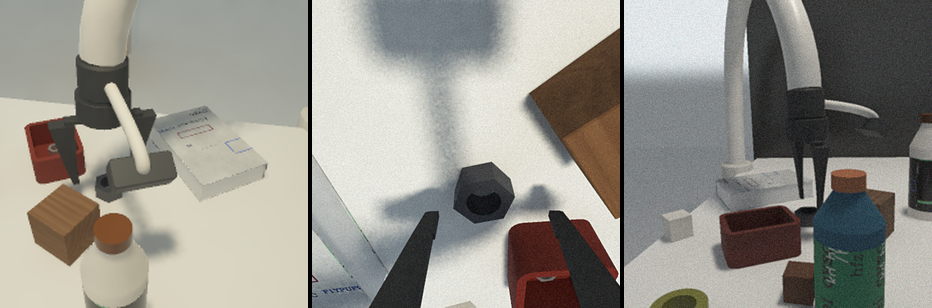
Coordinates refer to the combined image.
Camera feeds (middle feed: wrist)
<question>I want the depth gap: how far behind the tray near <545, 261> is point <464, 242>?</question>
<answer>About 4.7 cm.</answer>
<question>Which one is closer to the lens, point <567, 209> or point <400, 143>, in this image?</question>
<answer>Point <400, 143>.</answer>
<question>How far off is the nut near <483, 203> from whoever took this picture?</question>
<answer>About 17.3 cm.</answer>
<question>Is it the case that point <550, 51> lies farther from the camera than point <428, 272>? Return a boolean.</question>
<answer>False</answer>
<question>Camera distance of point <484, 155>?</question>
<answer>About 16.0 cm.</answer>
